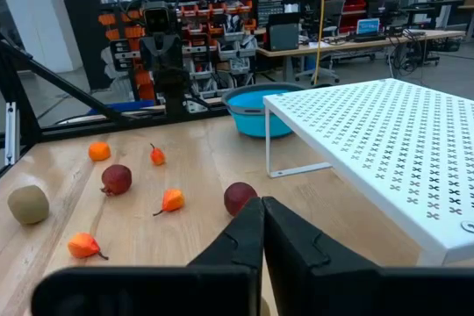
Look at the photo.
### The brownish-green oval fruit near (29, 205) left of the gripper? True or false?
True

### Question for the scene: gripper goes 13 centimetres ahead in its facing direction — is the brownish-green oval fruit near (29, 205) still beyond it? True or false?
True

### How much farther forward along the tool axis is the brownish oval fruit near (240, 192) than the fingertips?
That'd be 24.7 centimetres.

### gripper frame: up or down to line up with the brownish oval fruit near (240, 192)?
Go down.

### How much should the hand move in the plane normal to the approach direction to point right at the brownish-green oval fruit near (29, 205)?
Shift 30.1 centimetres left and 14.9 centimetres down.

